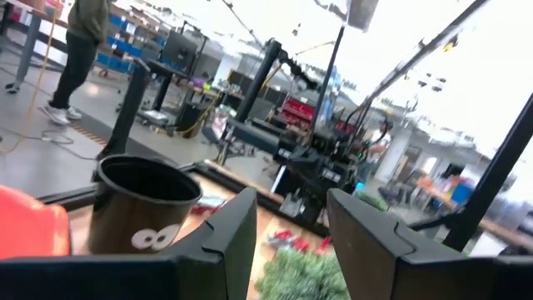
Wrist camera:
[INFO] sideways and up-down gripper shift to the black bucket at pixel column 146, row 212 (metres): 0.160 left, 0.126 down
[INFO] gripper advance to level with the black bucket (metres): 0.187
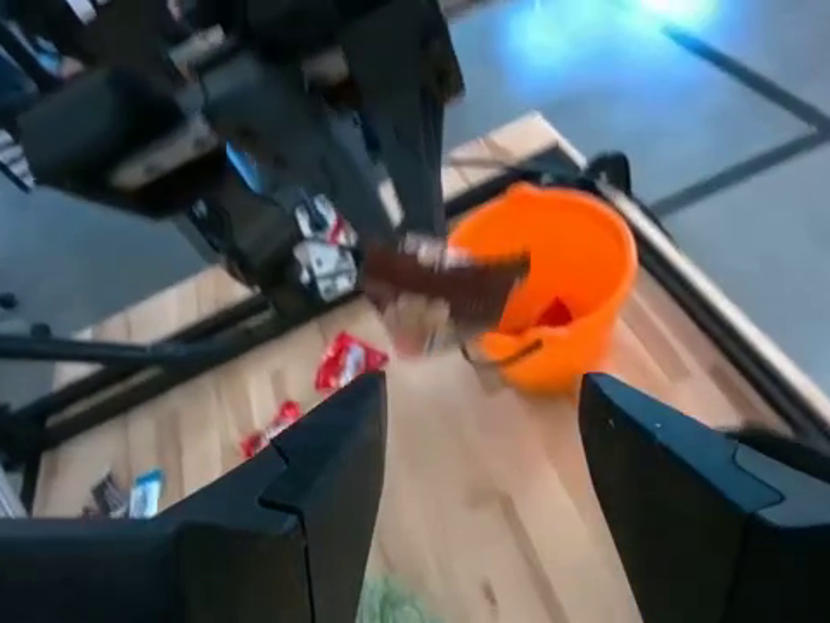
[INFO] gripper advance to level with the orange bucket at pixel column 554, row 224 (metres): 0.421
